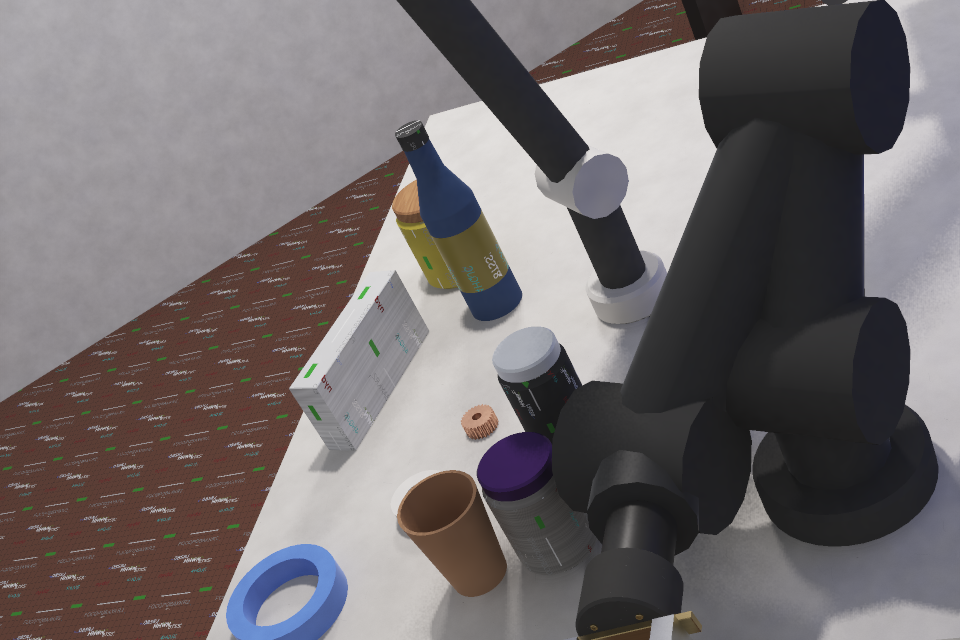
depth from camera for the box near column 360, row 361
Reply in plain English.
Somewhere near 1.33 m.
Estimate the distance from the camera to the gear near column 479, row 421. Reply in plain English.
Somewhere near 1.25 m.
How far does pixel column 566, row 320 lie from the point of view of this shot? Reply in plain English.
Roughly 1.35 m.
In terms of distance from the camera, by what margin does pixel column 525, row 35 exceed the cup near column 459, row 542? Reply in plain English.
Close to 2.80 m.
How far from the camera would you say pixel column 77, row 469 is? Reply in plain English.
Pixel column 77, row 469 sits about 3.18 m away.
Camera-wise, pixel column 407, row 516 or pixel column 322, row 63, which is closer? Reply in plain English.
I'd say pixel column 407, row 516.
